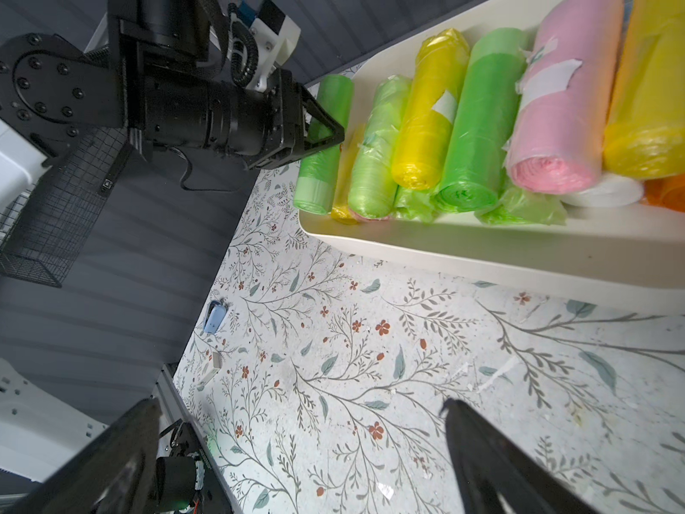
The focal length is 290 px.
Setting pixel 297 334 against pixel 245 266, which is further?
pixel 245 266

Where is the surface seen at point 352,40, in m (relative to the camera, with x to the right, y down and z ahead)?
(0.016, -0.402, 0.575)

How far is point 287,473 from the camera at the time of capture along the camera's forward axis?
0.342 metres

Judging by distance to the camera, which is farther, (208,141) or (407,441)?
(407,441)

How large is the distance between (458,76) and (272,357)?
396mm

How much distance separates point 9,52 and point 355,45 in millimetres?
566

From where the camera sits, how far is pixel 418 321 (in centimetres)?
31.4

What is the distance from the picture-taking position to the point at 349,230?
40.8 cm

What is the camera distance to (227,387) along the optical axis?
46.9 cm

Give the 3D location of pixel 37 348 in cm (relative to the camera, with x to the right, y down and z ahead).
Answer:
(-58.2, 16.4, 47.7)

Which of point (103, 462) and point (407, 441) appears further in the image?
point (407, 441)

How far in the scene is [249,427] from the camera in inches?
15.98

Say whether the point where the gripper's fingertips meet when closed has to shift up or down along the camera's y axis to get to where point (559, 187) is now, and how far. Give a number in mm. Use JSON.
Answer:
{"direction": "up", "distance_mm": 95}

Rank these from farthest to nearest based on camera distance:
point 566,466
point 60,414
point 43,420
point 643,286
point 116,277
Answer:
point 116,277, point 60,414, point 43,420, point 566,466, point 643,286

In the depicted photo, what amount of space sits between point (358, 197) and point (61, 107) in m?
0.246

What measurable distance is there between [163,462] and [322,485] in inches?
10.31

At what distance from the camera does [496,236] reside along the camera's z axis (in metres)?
0.296

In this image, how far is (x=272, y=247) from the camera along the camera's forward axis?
0.535 m

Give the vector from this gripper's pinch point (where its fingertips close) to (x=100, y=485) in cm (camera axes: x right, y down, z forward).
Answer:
(-4.6, 0.2, -3.2)

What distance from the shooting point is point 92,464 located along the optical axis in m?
0.061

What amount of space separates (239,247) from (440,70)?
0.478 metres

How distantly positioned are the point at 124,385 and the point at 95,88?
66.0 cm

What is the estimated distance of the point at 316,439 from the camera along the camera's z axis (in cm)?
33.5

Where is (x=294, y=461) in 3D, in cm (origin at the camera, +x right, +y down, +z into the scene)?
(-5.9, 22.7, 34.1)

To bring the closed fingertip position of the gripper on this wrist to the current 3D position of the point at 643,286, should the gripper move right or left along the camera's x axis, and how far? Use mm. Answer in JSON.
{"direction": "right", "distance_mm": 162}

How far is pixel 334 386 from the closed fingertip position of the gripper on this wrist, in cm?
26.8

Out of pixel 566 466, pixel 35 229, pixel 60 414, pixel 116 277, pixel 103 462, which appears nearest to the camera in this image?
pixel 103 462
